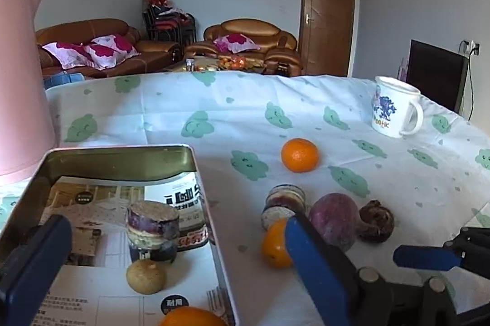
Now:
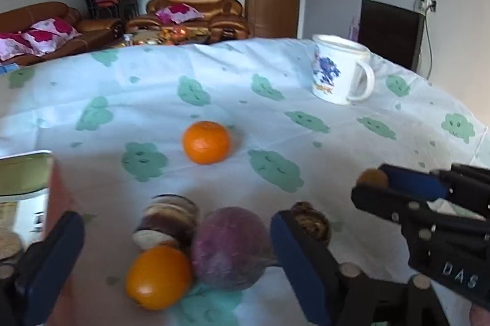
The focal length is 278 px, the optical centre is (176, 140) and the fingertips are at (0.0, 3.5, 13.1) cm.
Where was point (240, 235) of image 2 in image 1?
[346, 208]
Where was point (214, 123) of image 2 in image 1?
[306, 140]
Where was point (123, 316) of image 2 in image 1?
[255, 273]
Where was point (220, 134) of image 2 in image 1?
[312, 149]
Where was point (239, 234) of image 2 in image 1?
[346, 207]
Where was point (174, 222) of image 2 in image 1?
[295, 203]
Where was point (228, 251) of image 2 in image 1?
[339, 218]
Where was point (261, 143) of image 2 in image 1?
[337, 161]
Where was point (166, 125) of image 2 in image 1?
[260, 140]
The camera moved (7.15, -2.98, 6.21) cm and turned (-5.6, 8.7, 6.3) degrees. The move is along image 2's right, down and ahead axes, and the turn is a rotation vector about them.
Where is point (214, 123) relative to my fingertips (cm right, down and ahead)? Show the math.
In image 1: (306, 140)
Lens distortion: too large to triangulate
Depth ≈ 26.9 cm
Right of the camera = (x - centre x) * depth / focal length = (214 - 176) * 26.9 / 278 = 3.7 cm
Down from the camera = (y - centre y) * depth / focal length = (123 - 140) * 26.9 / 278 = -1.6 cm
Offset = (right, down, depth) - fingertips = (3.7, -1.6, 26.9) - (0.0, 3.5, 13.1) = (3.7, -5.1, 13.8) cm
Between the fingers? no
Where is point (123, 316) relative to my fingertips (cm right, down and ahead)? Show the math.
In image 1: (255, 273)
Lens distortion: too large to triangulate
Depth ≈ 14.1 cm
Right of the camera ≈ -3.2 cm
Down from the camera ≈ 10.6 cm
Offset = (right, down, depth) - fingertips = (-3.2, 10.6, 14.1) - (0.0, 3.5, 13.1) = (-3.2, 7.1, 1.0) cm
Between the fingers? no
